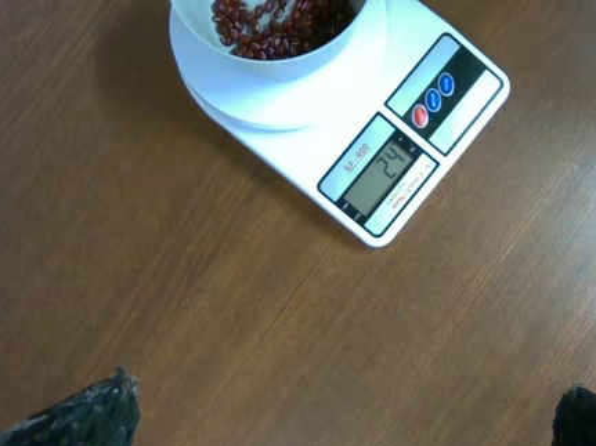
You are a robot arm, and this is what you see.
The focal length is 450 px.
From the fingertips, the distance to the red button comes to 9.9 inches.
To line the gripper up with the scale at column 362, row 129, it should move 0.3 inches to the right and 0.5 inches up.
The approach-axis offset between the TCP and the scale is 9.4 inches.
In gripper coordinates, the vertical delta from the gripper's pointing axis to the bowl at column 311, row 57 is 2.3 inches up.
The lateral offset of the bowl from the gripper fingertips is 0.9 inches to the left.
In this image, the depth of the bowl is roughly 9.6 inches.
